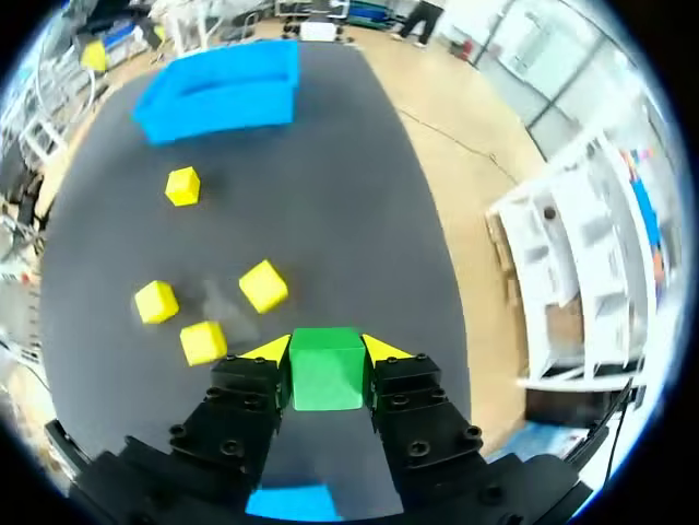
In three-dimensional space, how far apart are the spot at pixel (482,115) and the spot at pixel (196,113)? Roughly is fine. Use a full sentence.
The distance from the spot at pixel (482,115) to the spot at pixel (196,113) is 228 centimeters.
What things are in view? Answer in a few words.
Cubes, blue bin, gripper, table, white shelves
Distance, the spot at pixel (177,325) to the green cube @ (329,377)? Roughly is fine. Use a full sentence.
distance from the spot at pixel (177,325) to the green cube @ (329,377) is roughly 18 centimeters
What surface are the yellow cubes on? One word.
Table
Depth-wise, which is further back, the spot at pixel (268,176) or the green cube @ (329,377)? Use a full sentence.
Of the spot at pixel (268,176) and the green cube @ (329,377), the more remote from the camera is the spot at pixel (268,176).
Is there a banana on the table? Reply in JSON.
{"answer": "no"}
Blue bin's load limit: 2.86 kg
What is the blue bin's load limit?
The blue bin's load limit is 2.86 kg.
